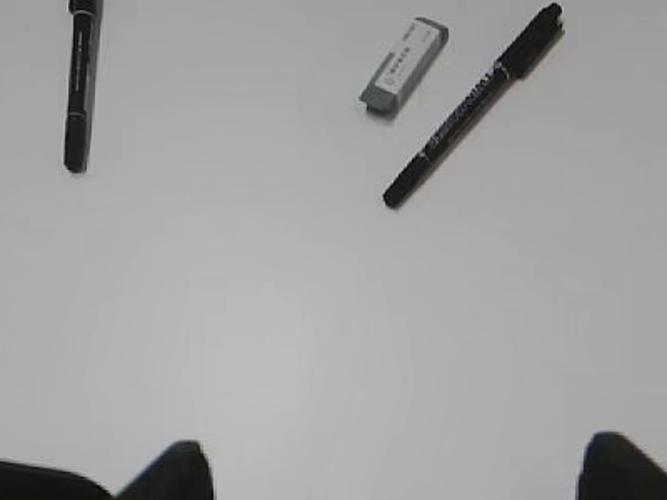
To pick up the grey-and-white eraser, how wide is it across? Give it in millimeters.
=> 19 millimeters
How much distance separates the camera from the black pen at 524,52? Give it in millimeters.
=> 395 millimeters
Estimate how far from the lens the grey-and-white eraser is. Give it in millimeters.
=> 393 millimeters
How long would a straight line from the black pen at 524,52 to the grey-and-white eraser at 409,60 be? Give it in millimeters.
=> 55 millimeters
